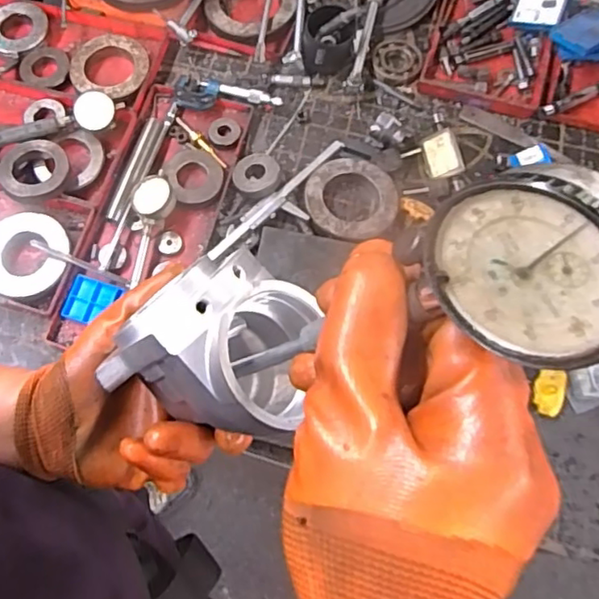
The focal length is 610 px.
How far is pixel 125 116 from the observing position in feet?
2.645

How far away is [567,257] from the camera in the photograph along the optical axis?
183 mm

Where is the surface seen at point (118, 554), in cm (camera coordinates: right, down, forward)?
(-12.6, 16.4, 41.0)

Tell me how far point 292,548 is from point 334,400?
52 millimetres

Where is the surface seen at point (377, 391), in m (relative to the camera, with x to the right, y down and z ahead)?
(0.022, 0.028, 0.220)

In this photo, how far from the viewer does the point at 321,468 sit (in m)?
0.217

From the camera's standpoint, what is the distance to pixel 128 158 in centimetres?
78.5

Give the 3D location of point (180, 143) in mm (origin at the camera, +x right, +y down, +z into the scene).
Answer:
(-173, -220, 808)

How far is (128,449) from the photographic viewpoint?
1.169 ft

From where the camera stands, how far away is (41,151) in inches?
29.96

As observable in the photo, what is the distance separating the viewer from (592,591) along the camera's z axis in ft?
5.304

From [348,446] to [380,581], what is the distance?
0.127ft

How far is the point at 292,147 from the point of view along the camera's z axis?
0.839 meters

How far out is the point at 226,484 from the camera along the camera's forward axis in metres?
1.539

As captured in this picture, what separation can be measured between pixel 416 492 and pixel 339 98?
2.478ft
